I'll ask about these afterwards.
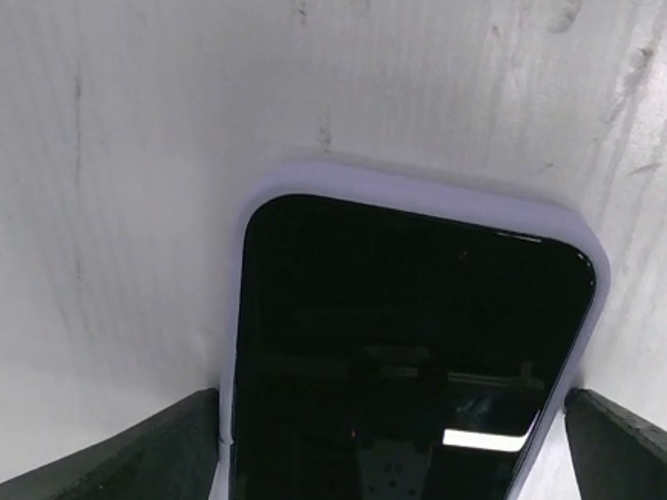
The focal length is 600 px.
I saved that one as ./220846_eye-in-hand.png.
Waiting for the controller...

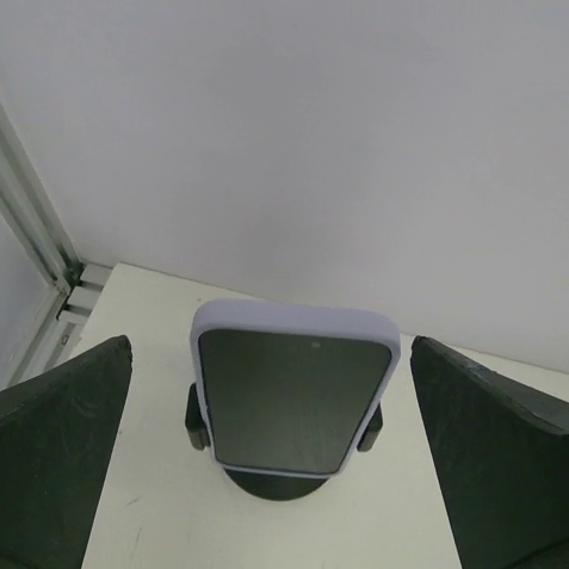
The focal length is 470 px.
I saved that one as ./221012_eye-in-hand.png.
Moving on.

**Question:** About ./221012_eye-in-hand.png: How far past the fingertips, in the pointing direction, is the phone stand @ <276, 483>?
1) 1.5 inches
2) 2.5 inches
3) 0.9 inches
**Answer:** 1

